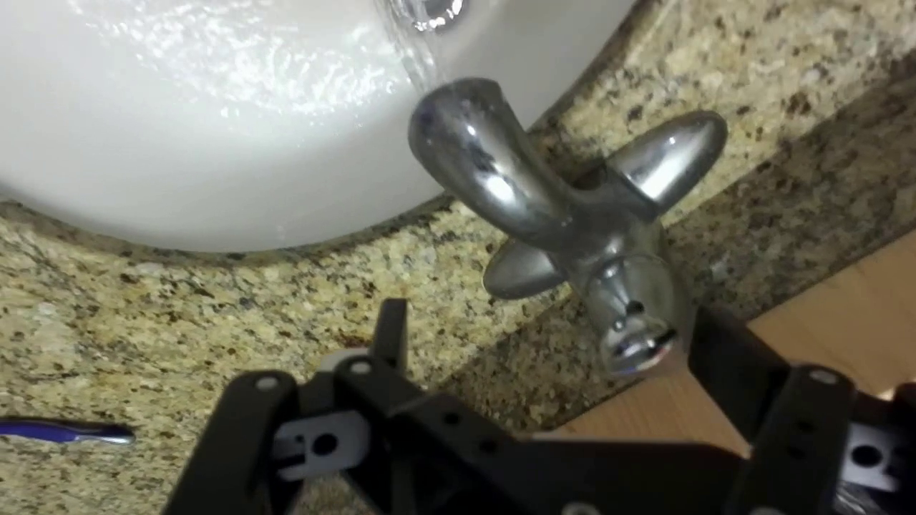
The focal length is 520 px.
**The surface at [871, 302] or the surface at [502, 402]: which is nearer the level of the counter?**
surface at [502, 402]

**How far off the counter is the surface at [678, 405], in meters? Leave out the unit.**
0.100

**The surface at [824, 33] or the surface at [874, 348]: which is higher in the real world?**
surface at [874, 348]

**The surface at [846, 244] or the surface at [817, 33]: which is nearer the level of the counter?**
surface at [817, 33]

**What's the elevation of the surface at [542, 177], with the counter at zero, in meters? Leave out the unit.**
0.072

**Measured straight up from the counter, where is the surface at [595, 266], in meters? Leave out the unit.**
0.061

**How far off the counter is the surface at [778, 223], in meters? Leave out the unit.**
0.040

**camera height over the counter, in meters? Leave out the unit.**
0.232

